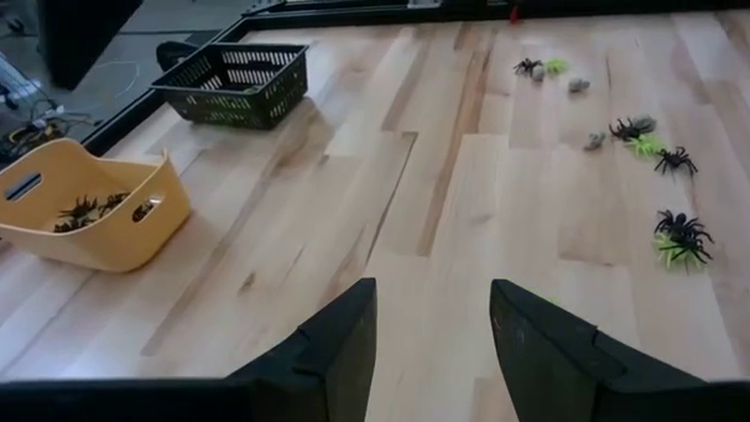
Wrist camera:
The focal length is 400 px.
Question: One statement says the black spider @ (673,160) is right of the image centre; another says it is left. Which should be rejected, the second or the first?
Answer: The second.

Question: Seen from the wrist camera, if the arm fetches the tiny yellow-green plastic spider @ (646,144) and brings it back to the gripper's starting point, is the trip out a move to the left?
Answer: No.

Question: On a round trip from its current spot to the black spider @ (673,160) and back, does the gripper's outbound leg head left in the camera view?
Answer: No.

